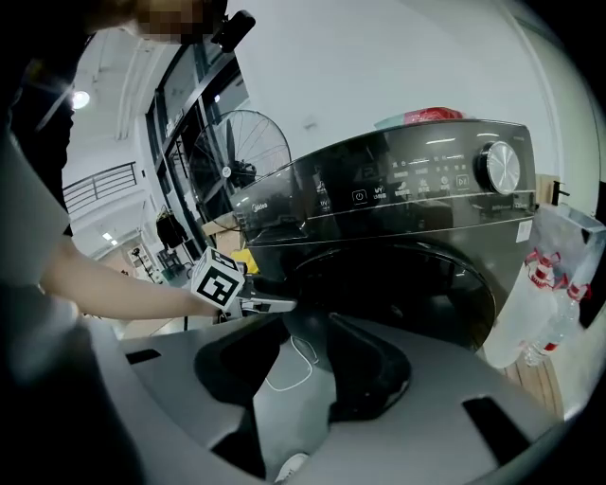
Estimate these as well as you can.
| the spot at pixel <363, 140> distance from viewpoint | 14.4 cm |
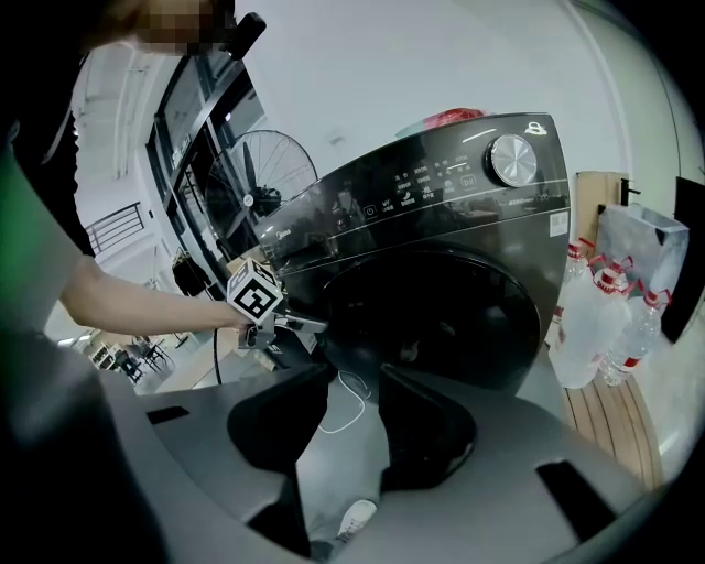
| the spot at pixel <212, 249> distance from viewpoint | 213.7 cm |
